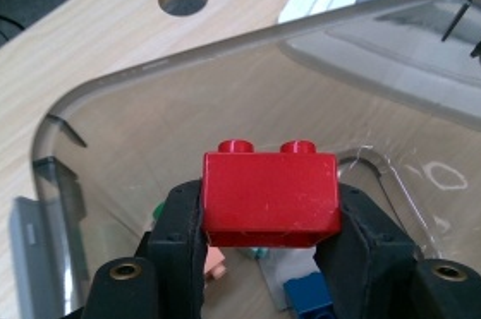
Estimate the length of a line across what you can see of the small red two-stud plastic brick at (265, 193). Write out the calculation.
Physical size: about 3.4 cm
Endpoints: (201, 193), (337, 193)
Apparent size = 337 - 201 = 136 px
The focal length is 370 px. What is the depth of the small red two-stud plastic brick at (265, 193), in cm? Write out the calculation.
Depth = focal length * physical size / apparent size = 370 * 3.4 / 136 = 9.2 cm
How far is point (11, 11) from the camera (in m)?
1.213
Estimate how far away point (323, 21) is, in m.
0.183
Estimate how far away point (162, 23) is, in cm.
35.9
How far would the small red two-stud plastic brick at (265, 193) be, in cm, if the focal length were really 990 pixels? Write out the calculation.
Depth = focal length * physical size / apparent size = 990 * 3.4 / 136 = 24.8 cm
